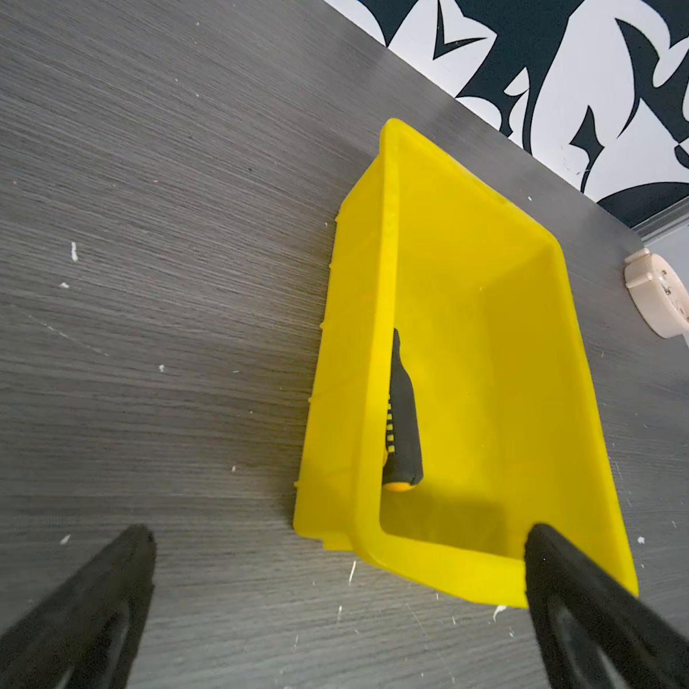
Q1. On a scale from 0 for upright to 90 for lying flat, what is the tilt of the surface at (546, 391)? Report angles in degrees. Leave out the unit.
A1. 5

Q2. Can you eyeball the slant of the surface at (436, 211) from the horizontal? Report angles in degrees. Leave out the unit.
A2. 84

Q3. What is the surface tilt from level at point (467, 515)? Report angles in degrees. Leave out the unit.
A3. 5

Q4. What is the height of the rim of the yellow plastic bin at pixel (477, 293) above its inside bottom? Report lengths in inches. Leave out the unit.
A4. 2.8

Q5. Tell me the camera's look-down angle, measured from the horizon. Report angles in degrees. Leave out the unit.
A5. 48

